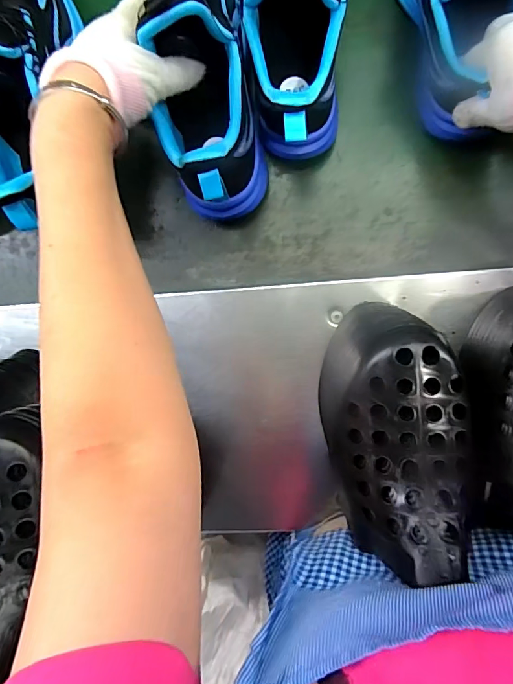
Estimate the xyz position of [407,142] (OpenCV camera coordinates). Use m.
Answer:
(0.148, -0.196, 0.382)

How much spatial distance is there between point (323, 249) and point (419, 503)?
0.243 meters

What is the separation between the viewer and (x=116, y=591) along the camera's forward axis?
0.198m

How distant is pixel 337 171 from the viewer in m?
0.388

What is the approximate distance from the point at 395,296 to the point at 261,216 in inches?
6.01

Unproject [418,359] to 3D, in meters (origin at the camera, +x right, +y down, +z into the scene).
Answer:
(0.095, 0.009, 0.237)

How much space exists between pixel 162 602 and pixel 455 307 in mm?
309

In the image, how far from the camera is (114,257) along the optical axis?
251mm

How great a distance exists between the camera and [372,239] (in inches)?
15.24

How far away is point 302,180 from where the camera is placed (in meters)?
0.393

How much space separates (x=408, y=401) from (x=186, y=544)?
0.144 m

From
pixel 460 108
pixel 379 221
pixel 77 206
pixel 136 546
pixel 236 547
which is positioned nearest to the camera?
pixel 136 546

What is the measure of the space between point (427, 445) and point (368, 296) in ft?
0.546

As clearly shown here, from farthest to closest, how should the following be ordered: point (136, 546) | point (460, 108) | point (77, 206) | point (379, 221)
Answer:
1. point (379, 221)
2. point (460, 108)
3. point (77, 206)
4. point (136, 546)

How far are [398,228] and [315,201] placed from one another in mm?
84

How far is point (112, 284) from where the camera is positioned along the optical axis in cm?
24.4

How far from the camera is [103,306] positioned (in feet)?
0.782

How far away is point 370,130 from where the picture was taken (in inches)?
15.08

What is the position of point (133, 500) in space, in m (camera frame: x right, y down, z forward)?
(-0.060, 0.077, 0.217)

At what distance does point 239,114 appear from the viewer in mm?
311

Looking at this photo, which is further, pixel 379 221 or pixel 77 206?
pixel 379 221

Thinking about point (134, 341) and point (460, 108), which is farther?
point (460, 108)

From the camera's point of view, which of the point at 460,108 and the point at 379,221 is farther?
the point at 379,221
